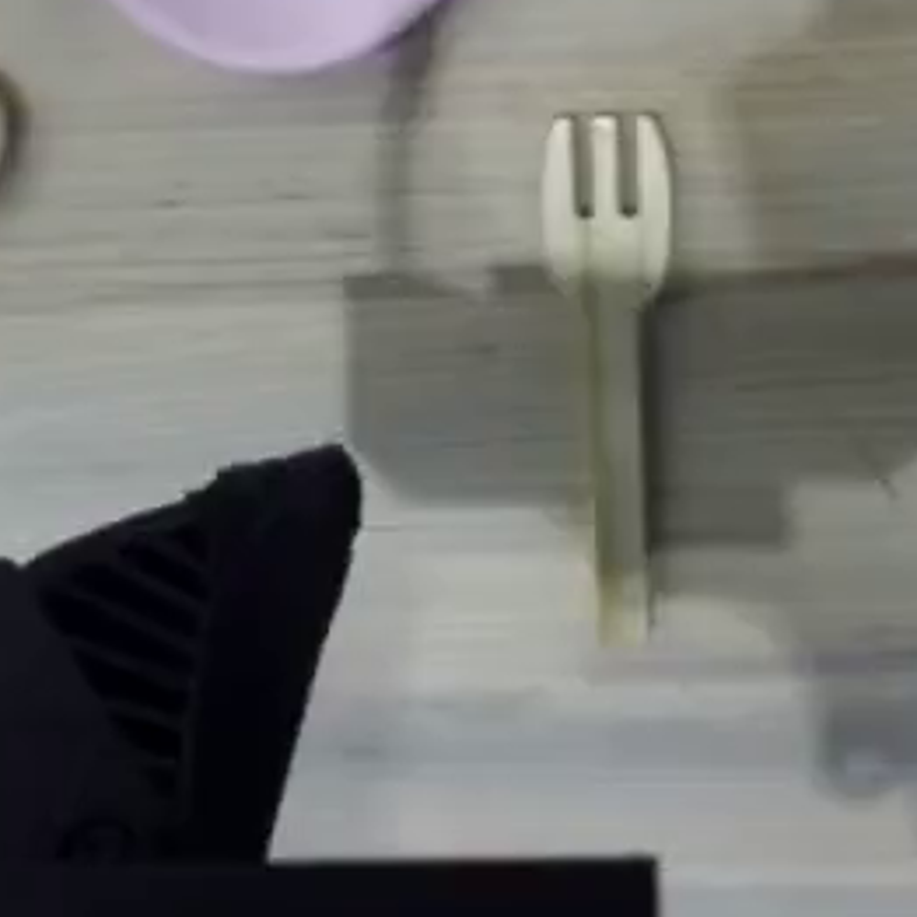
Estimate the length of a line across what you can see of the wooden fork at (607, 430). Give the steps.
Real span ≈ 11.4 cm
Edges: (607, 113), (607, 642)
Span in the image = 642 - 113 = 529 px
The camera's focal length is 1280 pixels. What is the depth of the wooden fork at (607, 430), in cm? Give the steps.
Distance from the camera = focal length * real span / span in the image = 1280 * 11.4 / 529 = 27.6 cm
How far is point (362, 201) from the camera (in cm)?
25.5
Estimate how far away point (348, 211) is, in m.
0.255
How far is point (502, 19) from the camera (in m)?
0.241
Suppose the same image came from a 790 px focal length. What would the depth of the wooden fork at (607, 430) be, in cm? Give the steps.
Distance from the camera = focal length * real span / span in the image = 790 * 11.4 / 529 = 17.0 cm
